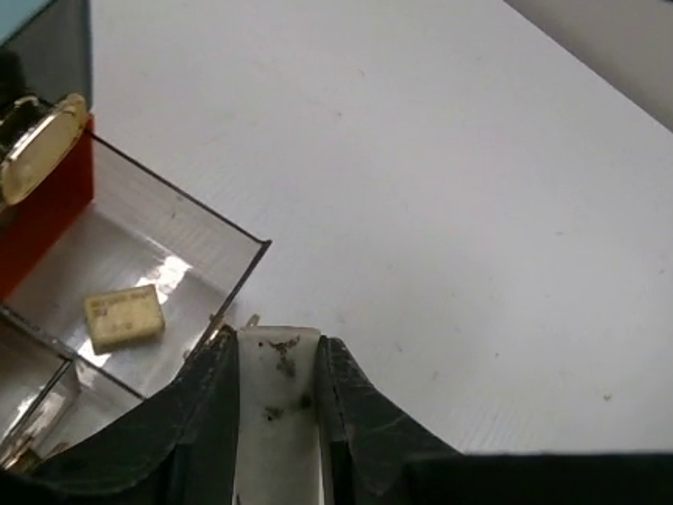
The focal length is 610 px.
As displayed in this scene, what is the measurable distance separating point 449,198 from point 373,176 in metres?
0.050

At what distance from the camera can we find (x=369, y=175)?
14.28 inches

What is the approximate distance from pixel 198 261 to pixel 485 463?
0.285 meters

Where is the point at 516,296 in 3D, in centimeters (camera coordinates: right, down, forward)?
(10.5, 2.6, 36.4)

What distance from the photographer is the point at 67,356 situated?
207 mm

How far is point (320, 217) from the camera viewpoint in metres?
0.341

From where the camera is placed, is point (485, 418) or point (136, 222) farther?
point (485, 418)

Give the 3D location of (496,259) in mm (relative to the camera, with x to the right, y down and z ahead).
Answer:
(95, 5, 370)

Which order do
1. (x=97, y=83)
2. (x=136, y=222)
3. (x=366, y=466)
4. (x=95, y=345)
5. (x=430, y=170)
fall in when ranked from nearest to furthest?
1. (x=366, y=466)
2. (x=95, y=345)
3. (x=136, y=222)
4. (x=97, y=83)
5. (x=430, y=170)

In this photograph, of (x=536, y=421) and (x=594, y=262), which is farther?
(x=594, y=262)

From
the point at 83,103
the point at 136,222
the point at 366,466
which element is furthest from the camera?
the point at 136,222

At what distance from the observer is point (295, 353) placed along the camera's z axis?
14.1 cm

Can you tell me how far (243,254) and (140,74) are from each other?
124 millimetres

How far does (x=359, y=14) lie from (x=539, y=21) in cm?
14.6

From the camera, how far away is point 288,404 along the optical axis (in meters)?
0.141

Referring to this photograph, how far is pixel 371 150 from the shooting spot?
370 millimetres

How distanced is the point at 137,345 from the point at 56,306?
1.63 inches

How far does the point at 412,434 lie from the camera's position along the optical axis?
0.084 metres

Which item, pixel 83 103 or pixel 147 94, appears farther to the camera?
pixel 147 94

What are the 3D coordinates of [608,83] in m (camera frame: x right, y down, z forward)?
(0.203, -0.126, 0.474)

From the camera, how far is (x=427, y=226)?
362 mm

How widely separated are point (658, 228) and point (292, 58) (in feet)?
0.883

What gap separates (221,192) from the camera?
32.6 cm
